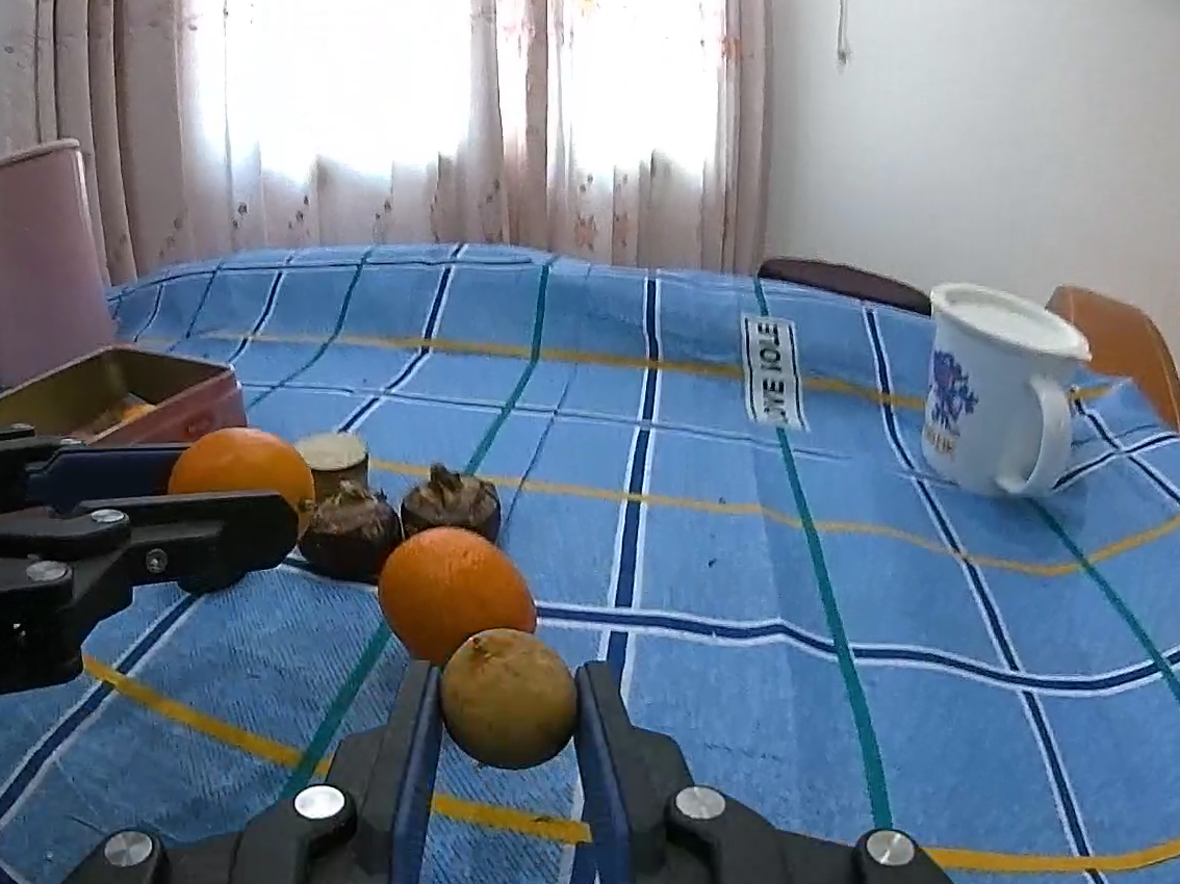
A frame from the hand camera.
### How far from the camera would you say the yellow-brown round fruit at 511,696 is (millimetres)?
106 mm

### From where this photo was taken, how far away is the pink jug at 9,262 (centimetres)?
40.3 cm

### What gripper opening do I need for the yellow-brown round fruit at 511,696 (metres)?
0.024 m

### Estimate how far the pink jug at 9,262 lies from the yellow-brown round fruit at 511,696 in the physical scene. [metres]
0.582 m

